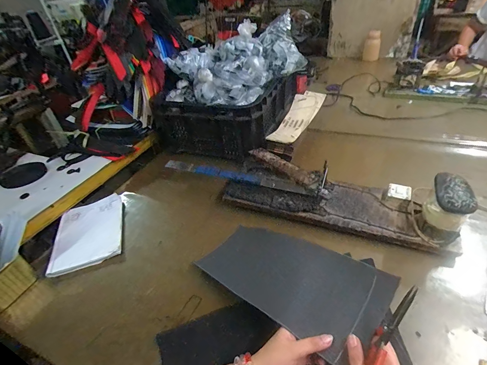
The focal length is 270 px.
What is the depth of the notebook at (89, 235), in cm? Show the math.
Edge pixels: (119, 195), (46, 276)
Actual span ≈ 27.0 cm
Span in the image = √((119 - 46)² + (276 - 195)²) = 109 px
Depth = focal length × actual span / span in the image = 270 × 27.0 / 109 = 66.9 cm
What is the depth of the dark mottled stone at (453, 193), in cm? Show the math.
Edge pixels: (434, 195), (475, 195)
Actual span ≈ 7.4 cm
Span in the image = 475 - 434 = 41 px
Depth = focal length × actual span / span in the image = 270 × 7.4 / 41 = 48.7 cm
